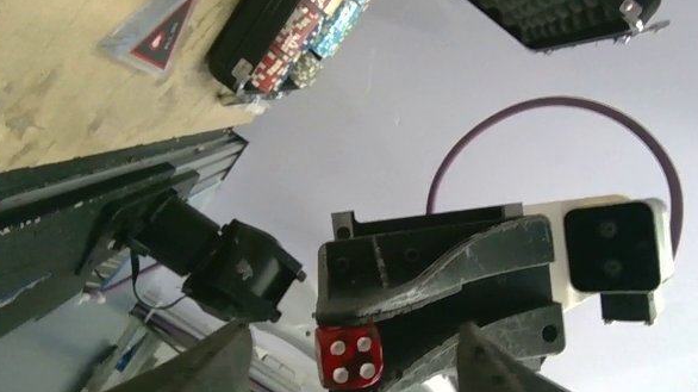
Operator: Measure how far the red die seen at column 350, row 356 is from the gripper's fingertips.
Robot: 13 millimeters
